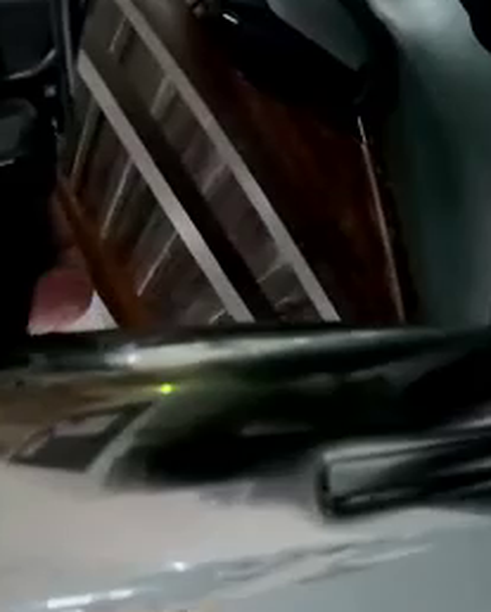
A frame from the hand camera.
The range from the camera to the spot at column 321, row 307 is 86.6 cm.
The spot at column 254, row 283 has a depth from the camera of 61.0 cm.
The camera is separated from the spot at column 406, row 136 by 112.0 cm.
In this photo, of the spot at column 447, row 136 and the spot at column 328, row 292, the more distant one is the spot at column 447, row 136.
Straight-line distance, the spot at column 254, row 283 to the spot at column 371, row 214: 63.1 cm.
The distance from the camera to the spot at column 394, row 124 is 116.4 cm.
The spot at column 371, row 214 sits 106.9 cm from the camera.
